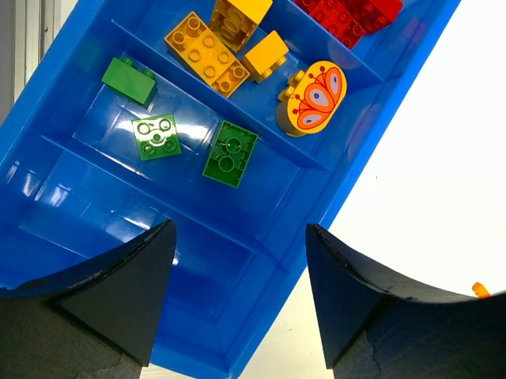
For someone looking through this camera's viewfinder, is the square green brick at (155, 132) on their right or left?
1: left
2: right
1
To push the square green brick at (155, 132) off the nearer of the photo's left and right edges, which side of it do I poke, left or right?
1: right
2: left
1
